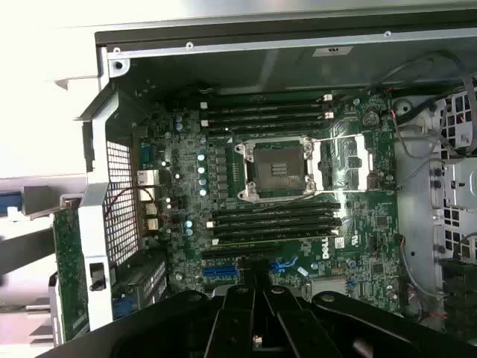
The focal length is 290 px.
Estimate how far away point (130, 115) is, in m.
0.26
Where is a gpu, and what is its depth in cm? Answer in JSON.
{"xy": [68, 276], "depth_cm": 29.8}
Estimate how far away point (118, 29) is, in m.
0.20
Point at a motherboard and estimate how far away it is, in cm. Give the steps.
Position in the image: (299, 224)
Endpoints: (143, 210), (396, 199)
Size in pixels = sqrt((396 - 143)**2 + (210 - 199)**2) = 253 px
Actual size ~ 29.9 cm
Distance = focal length * actual size / size in pixels = 290 * 29.9 / 253 = 34.3 cm
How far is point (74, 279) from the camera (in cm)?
30.6
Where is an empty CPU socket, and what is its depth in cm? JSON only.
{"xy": [278, 165], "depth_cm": 34.8}
